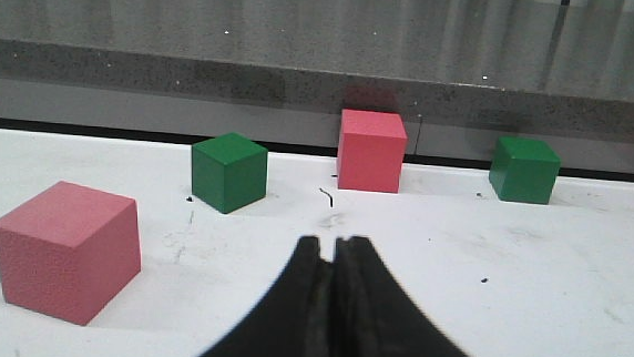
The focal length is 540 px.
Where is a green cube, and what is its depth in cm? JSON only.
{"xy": [229, 164], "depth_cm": 44.6}
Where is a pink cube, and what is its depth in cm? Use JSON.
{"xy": [67, 247], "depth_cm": 31.3}
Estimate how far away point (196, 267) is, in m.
0.396
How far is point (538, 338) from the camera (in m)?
0.367
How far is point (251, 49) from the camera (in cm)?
58.8
